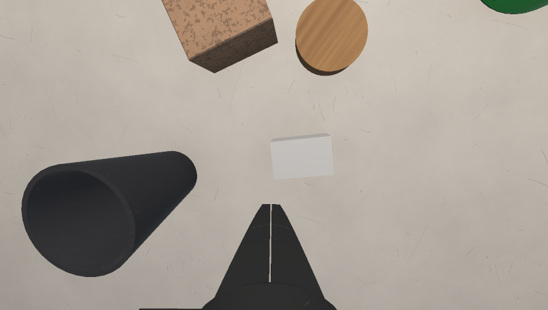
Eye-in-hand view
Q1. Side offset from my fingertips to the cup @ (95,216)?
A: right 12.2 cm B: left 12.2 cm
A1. B

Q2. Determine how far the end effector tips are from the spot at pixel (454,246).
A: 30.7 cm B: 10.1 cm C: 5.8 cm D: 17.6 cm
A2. D

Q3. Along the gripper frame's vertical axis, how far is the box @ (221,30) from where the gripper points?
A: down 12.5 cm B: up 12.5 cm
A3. B

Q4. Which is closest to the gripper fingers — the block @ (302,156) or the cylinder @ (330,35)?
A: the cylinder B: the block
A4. B

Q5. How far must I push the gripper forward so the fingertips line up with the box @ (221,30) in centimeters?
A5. 1.5 cm

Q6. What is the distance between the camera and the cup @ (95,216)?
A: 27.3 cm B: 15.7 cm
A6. B

